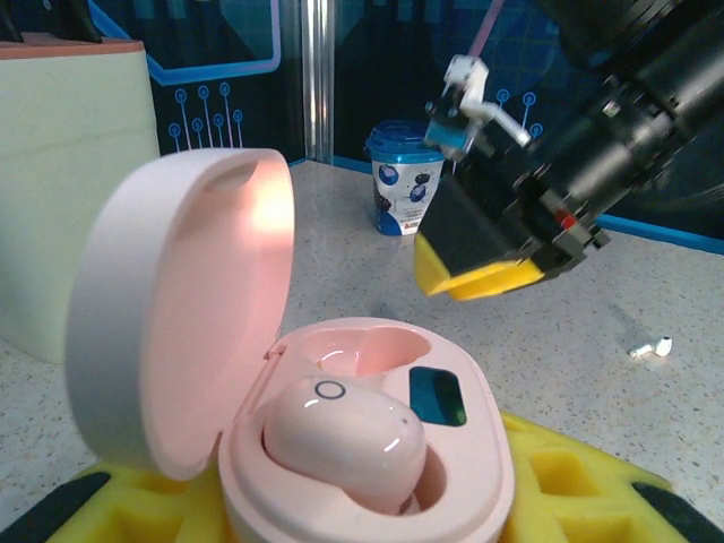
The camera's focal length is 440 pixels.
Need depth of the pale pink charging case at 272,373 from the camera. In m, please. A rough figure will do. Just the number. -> 0.08
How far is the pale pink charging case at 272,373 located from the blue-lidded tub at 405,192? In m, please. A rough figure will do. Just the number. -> 0.42
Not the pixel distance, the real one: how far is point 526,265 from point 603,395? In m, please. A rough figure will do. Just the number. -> 0.12
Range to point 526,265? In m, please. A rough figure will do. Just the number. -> 0.27
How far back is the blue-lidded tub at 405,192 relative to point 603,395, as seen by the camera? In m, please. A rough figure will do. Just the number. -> 0.17
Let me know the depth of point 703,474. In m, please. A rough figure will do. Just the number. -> 0.25
